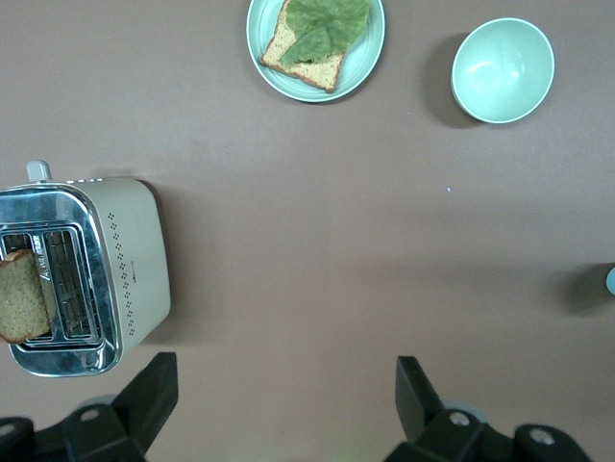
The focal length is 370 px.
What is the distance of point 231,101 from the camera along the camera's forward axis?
0.576 meters

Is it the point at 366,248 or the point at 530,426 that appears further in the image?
the point at 366,248

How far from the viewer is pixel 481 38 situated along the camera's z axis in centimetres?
51.0

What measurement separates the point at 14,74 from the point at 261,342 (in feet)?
1.923

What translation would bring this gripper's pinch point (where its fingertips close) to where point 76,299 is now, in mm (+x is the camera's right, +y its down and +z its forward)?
(-290, 21, 310)

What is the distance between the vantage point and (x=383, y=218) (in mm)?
598

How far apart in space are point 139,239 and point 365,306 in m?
0.369

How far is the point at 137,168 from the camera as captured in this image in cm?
60.3

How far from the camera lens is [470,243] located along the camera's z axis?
23.57 inches

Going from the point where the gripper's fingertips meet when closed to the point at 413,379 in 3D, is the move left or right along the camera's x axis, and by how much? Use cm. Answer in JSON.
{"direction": "right", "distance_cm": 4.6}

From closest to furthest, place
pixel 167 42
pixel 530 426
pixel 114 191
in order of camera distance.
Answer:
pixel 530 426 → pixel 114 191 → pixel 167 42

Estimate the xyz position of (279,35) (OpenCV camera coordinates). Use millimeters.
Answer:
(-45, -287, 533)

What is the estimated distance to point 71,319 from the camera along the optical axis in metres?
0.476

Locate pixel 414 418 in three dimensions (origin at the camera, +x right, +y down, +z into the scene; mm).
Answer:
(34, 60, 122)

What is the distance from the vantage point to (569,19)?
0.531 meters

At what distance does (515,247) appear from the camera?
0.596m

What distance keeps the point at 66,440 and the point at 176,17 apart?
61.2cm

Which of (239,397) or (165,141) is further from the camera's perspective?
(239,397)

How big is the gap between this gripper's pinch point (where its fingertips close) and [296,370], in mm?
523

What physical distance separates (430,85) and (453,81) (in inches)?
1.90

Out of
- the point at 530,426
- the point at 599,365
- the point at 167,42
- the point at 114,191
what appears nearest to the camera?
the point at 530,426

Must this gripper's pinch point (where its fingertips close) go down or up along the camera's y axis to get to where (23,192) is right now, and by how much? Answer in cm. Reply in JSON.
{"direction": "up", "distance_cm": 11.2}

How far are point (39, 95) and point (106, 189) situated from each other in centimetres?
24.6

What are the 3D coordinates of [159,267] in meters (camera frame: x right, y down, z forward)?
(-0.238, 0.050, 0.587)

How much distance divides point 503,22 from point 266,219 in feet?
1.429

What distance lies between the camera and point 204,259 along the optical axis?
2.056ft

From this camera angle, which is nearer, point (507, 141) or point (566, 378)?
point (507, 141)
